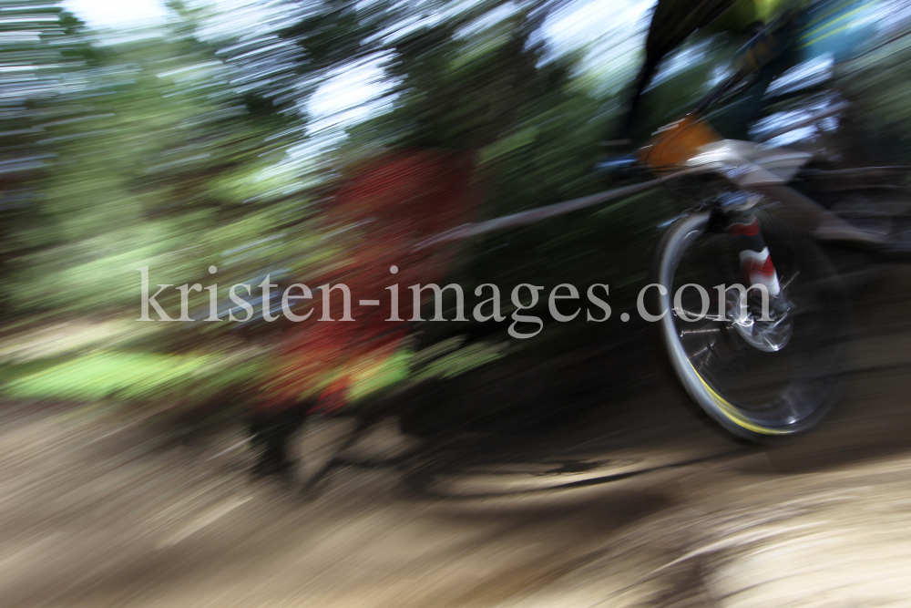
Looking through the camera, the suspension fork at column 752, row 251 is about 5.7ft away.
As far as I can tell, the bicycle front wheel at column 740, row 348 is 6.0ft from the camera.
The camera sees the point at column 300, row 108 at a depth of 5.8ft.
